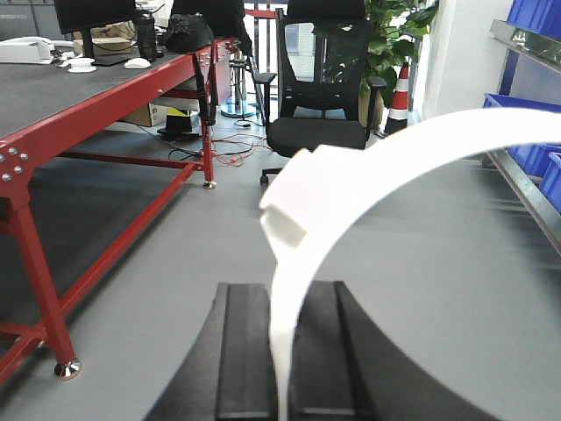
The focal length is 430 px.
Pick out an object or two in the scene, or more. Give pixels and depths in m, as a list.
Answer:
- squared fitting (294, 202): 0.093 m

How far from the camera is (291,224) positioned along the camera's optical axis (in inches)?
3.67

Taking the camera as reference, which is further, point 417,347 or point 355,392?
point 417,347

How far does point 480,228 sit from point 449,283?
1.590 ft

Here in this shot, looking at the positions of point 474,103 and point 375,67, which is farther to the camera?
point 375,67

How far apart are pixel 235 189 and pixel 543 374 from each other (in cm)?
163.0

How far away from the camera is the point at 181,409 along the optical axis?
0.07 m

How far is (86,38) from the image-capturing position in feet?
5.75

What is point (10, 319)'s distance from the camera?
1534 millimetres

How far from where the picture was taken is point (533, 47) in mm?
1863

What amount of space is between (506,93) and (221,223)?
174.1cm

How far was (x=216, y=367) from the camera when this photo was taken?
0.08 meters

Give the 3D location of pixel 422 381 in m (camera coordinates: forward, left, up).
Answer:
(0.072, -0.023, -0.030)

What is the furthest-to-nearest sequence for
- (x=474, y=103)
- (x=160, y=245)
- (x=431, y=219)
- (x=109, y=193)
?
(x=474, y=103), (x=109, y=193), (x=431, y=219), (x=160, y=245)

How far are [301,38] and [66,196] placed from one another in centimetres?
150.4

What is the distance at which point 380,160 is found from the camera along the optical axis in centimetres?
8.9

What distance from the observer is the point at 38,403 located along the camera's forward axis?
1273 millimetres

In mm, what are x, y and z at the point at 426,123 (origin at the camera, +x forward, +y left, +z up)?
(98, -33, 16)
